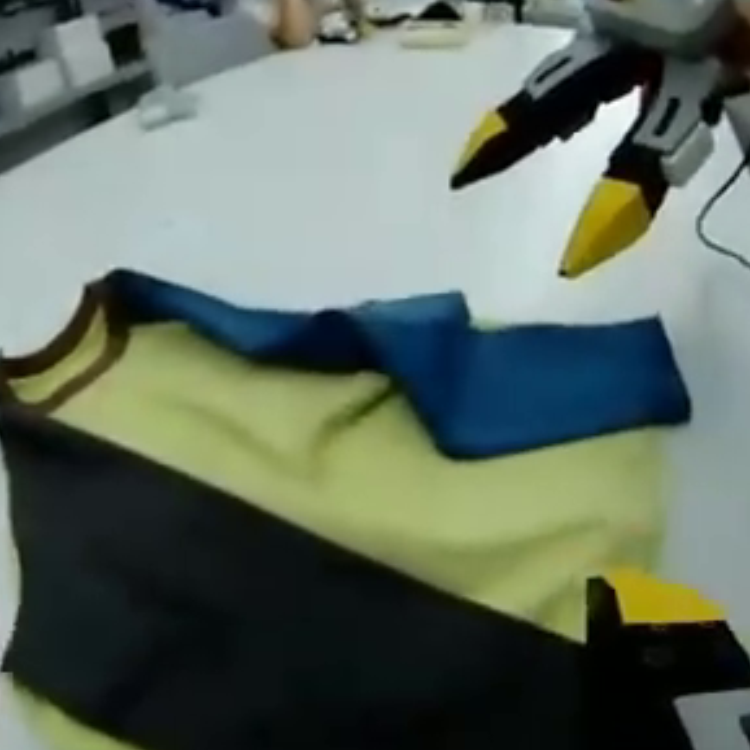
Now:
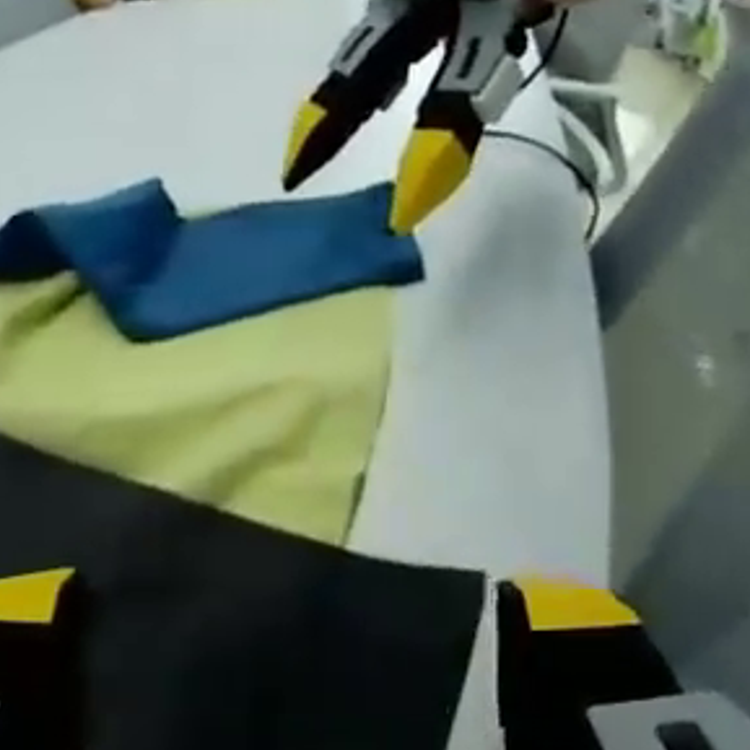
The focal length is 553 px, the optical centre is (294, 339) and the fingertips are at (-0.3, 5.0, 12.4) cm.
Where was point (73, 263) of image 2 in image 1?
[390, 370]
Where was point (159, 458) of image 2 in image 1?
[493, 583]
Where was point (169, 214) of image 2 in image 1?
[466, 323]
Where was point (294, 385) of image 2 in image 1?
[600, 522]
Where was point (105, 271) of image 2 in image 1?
[421, 382]
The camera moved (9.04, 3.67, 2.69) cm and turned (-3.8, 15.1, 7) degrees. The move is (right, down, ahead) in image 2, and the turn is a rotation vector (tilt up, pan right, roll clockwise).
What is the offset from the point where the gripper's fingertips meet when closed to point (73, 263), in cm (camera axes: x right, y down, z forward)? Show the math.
In image 1: (390, 370)
Lens distortion: too large to triangulate
Estimated depth ≈ 26.9 cm
Right of the camera ≈ -11.4 cm
Down from the camera ≈ -3.9 cm
Offset = (right, down, depth) - fingertips = (-11.4, -3.9, 26.9) - (-0.3, 5.0, 12.4) = (-11.1, -8.9, 14.5) cm
Would the fingertips close on that exact spot? no
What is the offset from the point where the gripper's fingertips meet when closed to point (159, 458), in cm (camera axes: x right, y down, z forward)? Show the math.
In image 1: (493, 583)
Lens distortion: too large to triangulate
Estimated depth ≈ 20.8 cm
Right of the camera ≈ -5.3 cm
Down from the camera ≈ 4.6 cm
Offset = (right, down, depth) - fingertips = (-5.3, 4.6, 20.8) - (-0.3, 5.0, 12.4) = (-5.0, -0.4, 8.4) cm
Would the fingertips close on that exact spot? no
